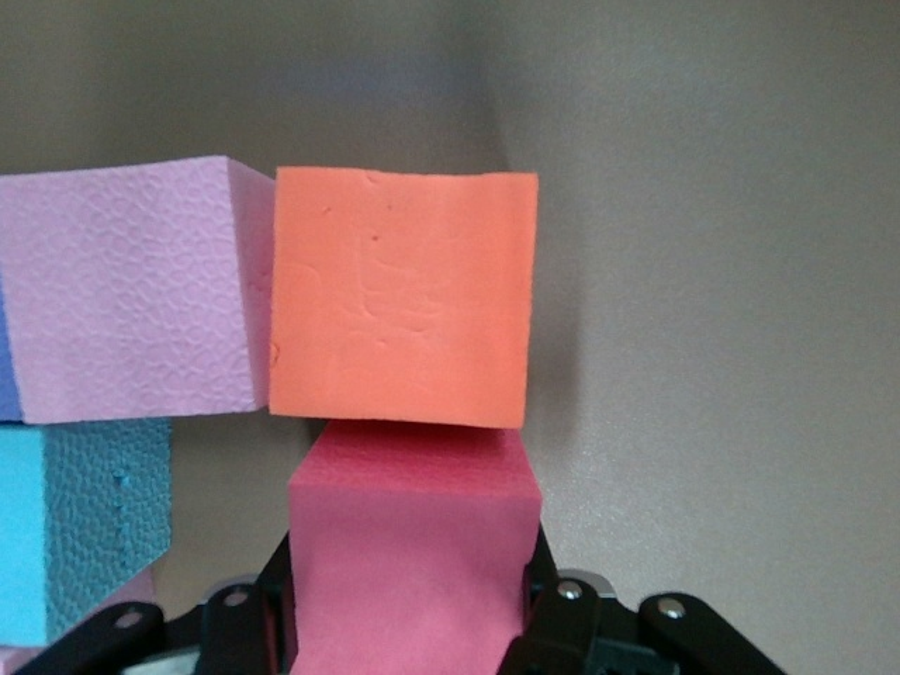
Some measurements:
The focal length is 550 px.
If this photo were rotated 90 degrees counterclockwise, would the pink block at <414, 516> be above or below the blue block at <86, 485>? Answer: above
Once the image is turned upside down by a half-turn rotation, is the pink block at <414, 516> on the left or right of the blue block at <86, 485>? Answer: left
